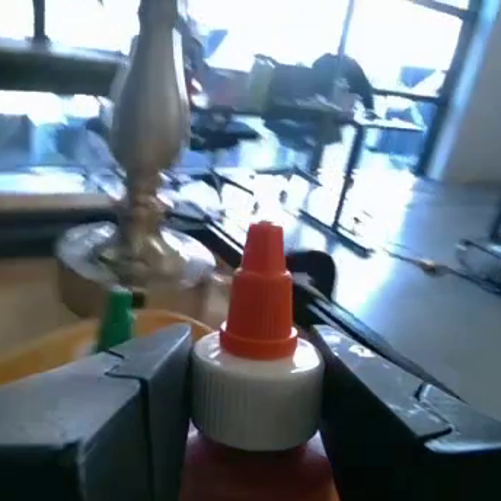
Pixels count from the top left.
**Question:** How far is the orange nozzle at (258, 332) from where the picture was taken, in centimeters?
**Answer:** 9.1 centimeters

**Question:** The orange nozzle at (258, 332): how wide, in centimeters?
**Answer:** 1.2 centimeters

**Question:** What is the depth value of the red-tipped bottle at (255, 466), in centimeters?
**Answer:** 8.8 centimeters

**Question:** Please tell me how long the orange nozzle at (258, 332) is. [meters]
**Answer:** 0.027 meters

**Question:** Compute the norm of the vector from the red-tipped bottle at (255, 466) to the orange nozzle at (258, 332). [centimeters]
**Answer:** 2.5 centimeters

